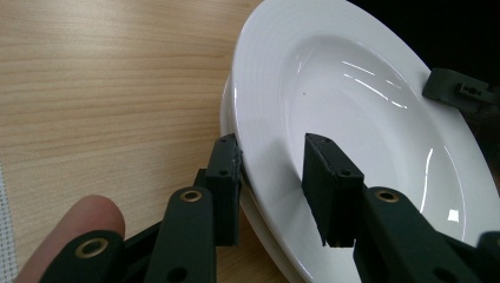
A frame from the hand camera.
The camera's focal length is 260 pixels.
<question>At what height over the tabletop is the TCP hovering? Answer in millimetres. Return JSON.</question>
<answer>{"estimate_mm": 51}</answer>
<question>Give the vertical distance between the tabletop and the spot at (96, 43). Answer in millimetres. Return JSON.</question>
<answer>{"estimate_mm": 0}</answer>
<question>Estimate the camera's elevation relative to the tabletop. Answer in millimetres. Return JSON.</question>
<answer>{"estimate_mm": 128}</answer>
